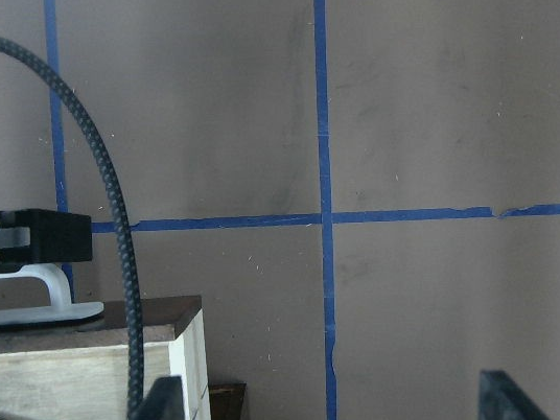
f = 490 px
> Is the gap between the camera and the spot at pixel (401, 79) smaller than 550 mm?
yes
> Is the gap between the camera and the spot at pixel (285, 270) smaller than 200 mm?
no
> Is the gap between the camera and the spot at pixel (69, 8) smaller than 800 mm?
yes
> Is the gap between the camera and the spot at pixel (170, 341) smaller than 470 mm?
yes
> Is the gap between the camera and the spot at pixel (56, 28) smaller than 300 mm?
no
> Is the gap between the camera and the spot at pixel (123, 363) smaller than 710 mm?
yes
